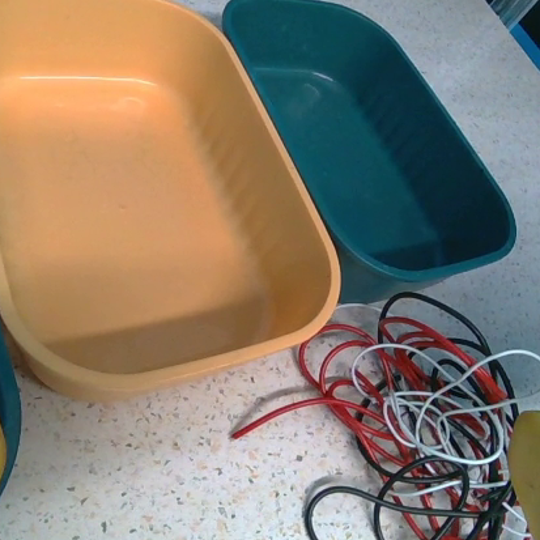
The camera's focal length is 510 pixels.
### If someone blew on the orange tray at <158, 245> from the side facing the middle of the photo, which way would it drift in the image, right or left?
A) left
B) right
A

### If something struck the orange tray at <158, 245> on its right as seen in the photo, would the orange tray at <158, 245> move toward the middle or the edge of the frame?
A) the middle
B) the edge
B

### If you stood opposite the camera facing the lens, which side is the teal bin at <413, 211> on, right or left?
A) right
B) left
B

